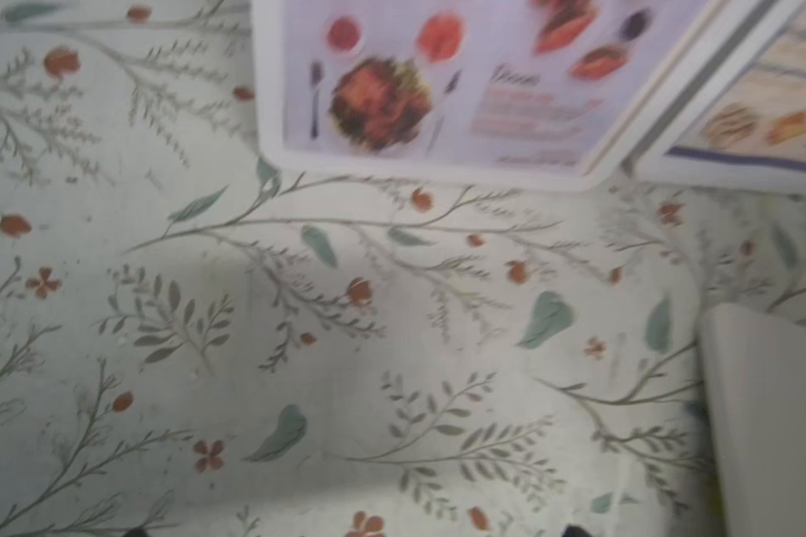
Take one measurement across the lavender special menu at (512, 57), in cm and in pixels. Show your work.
Physical size: about 13.5 cm
Endpoints: (284, 57), (666, 57)
Size in the image = 666 - 284 = 382 px
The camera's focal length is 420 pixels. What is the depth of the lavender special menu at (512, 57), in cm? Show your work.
Distance = focal length * physical size / size in the image = 420 * 13.5 / 382 = 14.8 cm
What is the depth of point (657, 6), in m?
0.134
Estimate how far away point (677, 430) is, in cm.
19.4
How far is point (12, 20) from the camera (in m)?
0.186
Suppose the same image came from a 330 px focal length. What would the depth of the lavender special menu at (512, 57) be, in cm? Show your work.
Distance = focal length * physical size / size in the image = 330 * 13.5 / 382 = 11.7 cm
